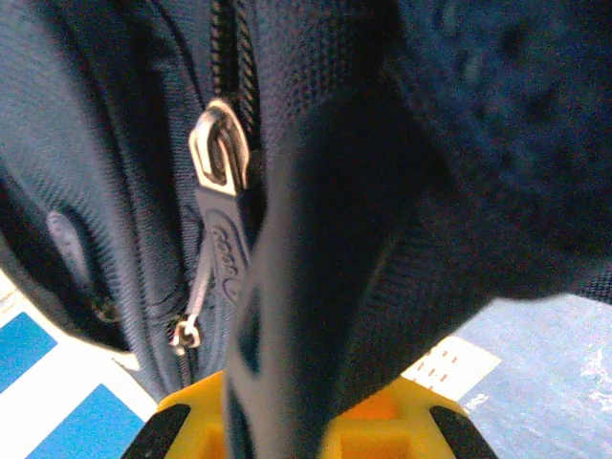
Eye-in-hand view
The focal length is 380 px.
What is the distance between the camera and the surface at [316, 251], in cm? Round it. 5 cm
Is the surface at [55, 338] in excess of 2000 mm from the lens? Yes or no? no
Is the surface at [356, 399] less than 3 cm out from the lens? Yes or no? no
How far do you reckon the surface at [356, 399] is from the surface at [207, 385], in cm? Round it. 3 cm
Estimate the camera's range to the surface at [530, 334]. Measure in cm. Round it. 13 cm
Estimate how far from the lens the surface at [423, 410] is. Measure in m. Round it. 0.06 m
